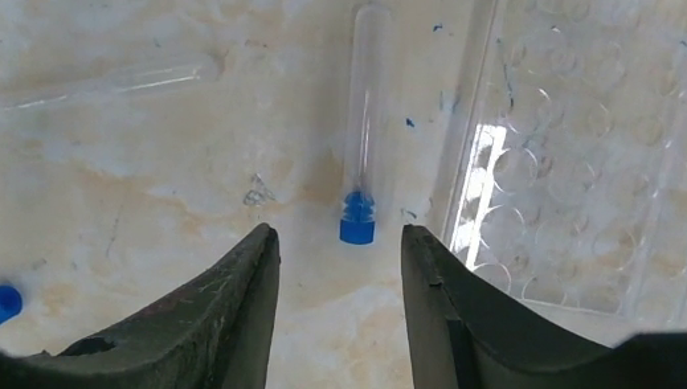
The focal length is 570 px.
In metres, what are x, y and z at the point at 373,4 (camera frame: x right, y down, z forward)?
(0.011, -0.067, 0.199)

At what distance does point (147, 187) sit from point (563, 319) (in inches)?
6.56

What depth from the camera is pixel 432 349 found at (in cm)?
9.7

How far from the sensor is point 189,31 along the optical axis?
0.201 metres

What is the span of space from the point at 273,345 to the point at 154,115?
0.099 meters

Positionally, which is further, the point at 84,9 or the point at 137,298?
the point at 137,298

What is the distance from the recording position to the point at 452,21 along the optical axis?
0.655 ft

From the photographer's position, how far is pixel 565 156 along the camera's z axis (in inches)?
8.26

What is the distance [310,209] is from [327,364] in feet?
0.205

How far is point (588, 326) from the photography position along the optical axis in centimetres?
22.5

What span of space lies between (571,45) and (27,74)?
7.74 inches

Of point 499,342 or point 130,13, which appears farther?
point 130,13

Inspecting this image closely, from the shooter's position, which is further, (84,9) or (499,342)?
(84,9)

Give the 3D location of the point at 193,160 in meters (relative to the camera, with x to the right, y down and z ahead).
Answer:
(-0.055, -0.013, 0.211)

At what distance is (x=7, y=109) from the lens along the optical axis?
208mm

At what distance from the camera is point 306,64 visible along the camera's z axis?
203 millimetres

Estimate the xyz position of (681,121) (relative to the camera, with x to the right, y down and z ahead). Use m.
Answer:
(0.125, -0.027, 0.207)

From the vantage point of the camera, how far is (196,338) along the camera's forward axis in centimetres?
7.8

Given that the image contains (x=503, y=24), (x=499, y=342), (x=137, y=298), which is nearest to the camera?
(x=499, y=342)

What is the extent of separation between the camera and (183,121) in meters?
0.208

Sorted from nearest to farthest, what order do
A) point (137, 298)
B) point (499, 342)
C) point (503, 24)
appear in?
point (499, 342), point (503, 24), point (137, 298)

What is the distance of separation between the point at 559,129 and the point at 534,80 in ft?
0.068

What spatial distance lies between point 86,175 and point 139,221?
2.6cm
